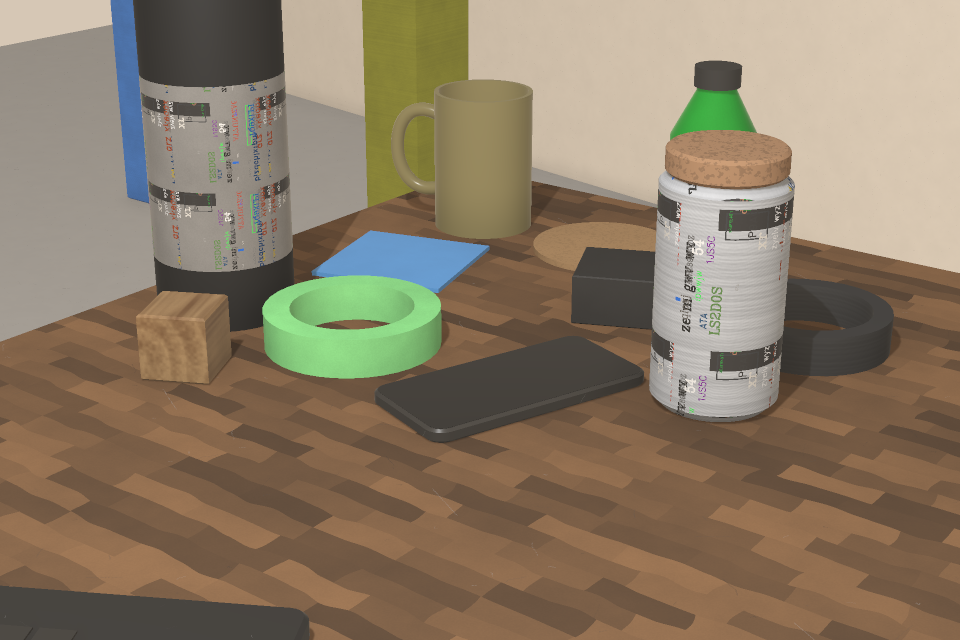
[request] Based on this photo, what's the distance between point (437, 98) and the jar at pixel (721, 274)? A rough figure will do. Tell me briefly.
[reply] It's about 372 millimeters.
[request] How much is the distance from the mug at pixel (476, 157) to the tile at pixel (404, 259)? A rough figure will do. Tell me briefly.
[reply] I get 94 millimeters.
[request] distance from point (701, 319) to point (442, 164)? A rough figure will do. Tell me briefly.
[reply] approx 359 millimeters
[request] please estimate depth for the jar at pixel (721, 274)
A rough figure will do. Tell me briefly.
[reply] Its depth is about 803 millimeters.
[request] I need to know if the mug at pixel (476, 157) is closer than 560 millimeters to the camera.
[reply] no
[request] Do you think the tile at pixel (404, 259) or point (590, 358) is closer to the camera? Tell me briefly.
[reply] The nearer one is point (590, 358).
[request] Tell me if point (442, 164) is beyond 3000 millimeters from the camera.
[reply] no
